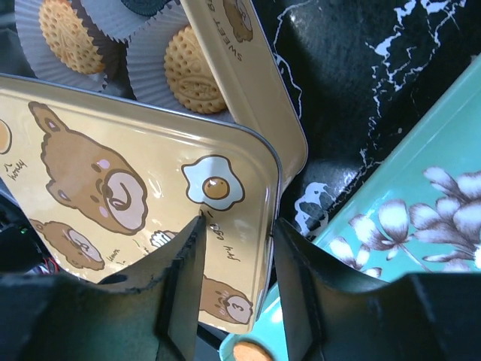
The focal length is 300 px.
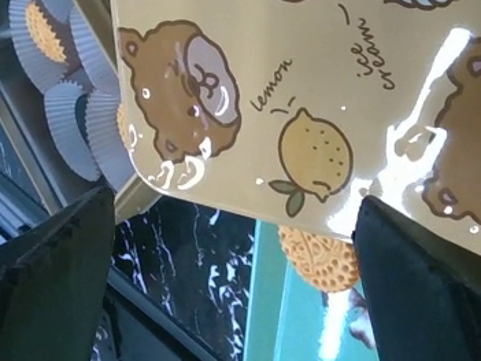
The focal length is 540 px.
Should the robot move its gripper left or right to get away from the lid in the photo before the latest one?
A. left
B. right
B

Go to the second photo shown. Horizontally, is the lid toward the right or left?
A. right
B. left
A

